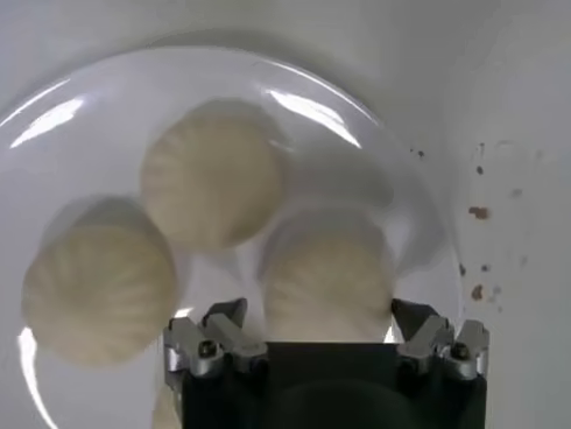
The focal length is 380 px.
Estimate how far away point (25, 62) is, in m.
0.226
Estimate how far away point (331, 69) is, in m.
0.244
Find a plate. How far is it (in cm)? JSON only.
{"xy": [54, 161], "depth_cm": 21.1}
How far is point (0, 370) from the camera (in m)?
0.219
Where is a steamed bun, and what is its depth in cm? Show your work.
Position in the image: (100, 280)
Opposite edges: (99, 226), (99, 365)
Size in pixels = 365 - 226 = 139 px
Physical size ~ 7.7 cm
Depth = focal length * physical size / size in pixels = 380 * 7.7 / 139 = 21.1 cm
